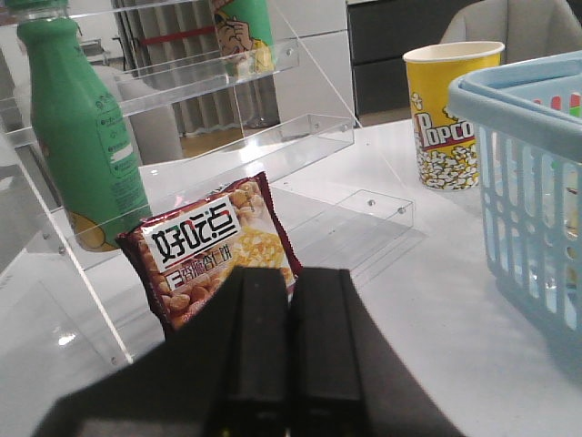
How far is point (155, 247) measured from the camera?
344 millimetres

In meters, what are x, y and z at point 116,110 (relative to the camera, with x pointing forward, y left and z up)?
(0.351, 0.137, 0.068)

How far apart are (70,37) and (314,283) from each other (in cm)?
30.3

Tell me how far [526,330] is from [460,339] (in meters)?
0.052

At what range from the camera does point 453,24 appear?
1.654 meters

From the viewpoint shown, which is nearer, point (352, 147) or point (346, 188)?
point (346, 188)

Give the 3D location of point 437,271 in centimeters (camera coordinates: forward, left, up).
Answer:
(44.9, -14.7, -7.4)

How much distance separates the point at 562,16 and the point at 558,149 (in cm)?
151.6

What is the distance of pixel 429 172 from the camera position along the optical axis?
61.4 centimetres

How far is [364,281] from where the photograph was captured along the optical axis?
45.2 cm

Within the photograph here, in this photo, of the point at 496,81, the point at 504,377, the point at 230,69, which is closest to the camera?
the point at 504,377

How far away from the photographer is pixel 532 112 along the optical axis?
26.4 centimetres

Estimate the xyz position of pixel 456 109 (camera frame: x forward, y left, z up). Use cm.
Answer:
(34.2, -12.6, 6.8)

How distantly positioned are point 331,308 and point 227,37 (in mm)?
456

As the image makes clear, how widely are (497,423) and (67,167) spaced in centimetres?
35.2

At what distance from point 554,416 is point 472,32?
5.319ft

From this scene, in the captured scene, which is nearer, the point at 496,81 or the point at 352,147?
the point at 496,81

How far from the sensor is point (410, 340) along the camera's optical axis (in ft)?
1.209

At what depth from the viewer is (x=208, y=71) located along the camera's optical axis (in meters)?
0.453

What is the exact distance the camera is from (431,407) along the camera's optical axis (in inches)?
2.80

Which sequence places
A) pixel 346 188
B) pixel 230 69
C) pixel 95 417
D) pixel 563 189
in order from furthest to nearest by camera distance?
pixel 346 188 → pixel 230 69 → pixel 563 189 → pixel 95 417

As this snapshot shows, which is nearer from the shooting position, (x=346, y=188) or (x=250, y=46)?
(x=250, y=46)

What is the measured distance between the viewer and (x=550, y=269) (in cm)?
32.5
